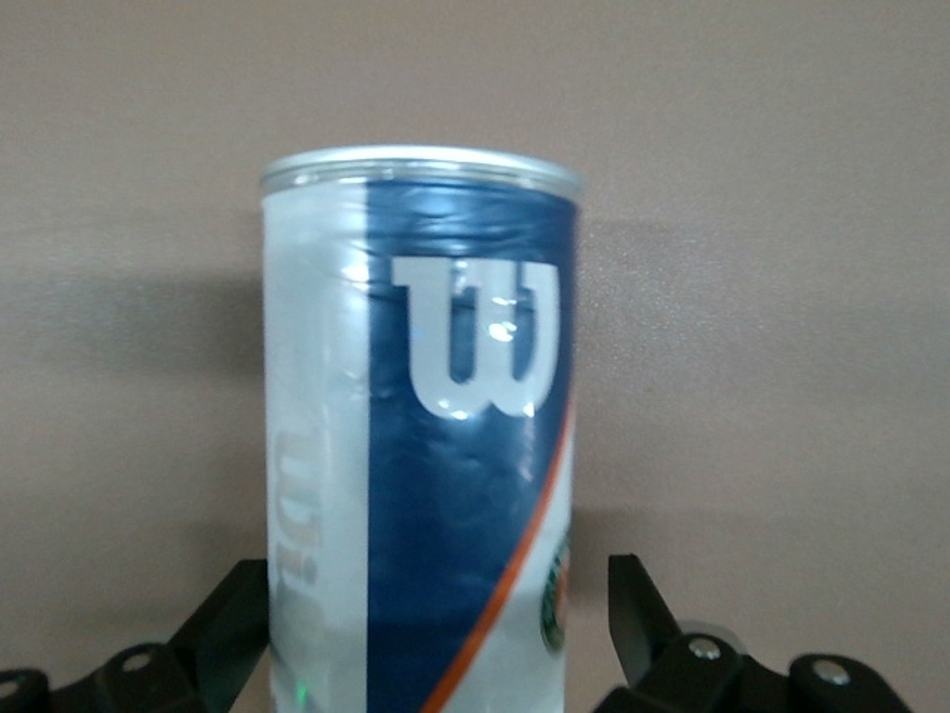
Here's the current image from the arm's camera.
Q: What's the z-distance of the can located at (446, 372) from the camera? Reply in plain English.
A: Close to 107mm.
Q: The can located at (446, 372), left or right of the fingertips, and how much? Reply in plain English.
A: 4mm right, more or less.
